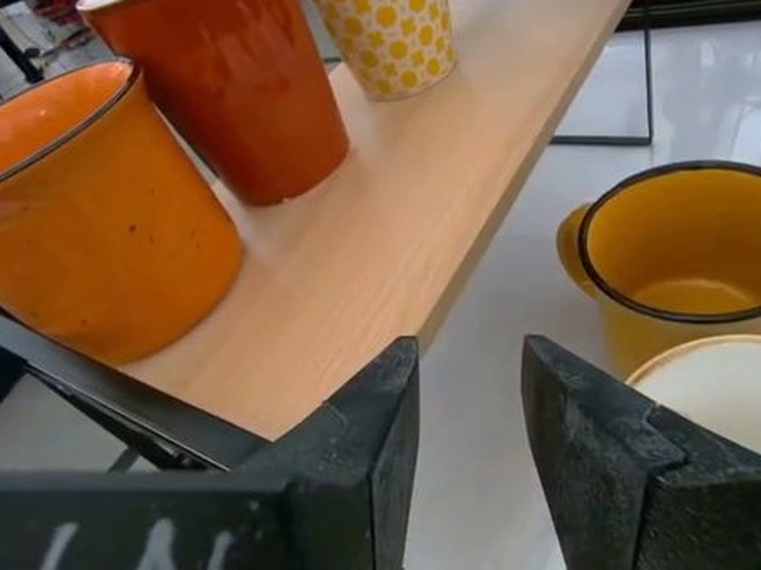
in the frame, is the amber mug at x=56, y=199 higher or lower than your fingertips Higher
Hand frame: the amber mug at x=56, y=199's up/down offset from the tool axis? Up 0.6 in
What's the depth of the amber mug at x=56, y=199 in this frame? Approximately 7.3 in
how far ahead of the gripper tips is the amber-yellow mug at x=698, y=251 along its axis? Approximately 8.3 in
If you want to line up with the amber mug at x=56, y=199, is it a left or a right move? Left
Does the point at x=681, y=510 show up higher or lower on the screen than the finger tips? Lower
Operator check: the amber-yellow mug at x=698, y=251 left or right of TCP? Right
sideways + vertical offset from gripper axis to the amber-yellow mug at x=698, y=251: Right 6.0 in / down 1.6 in
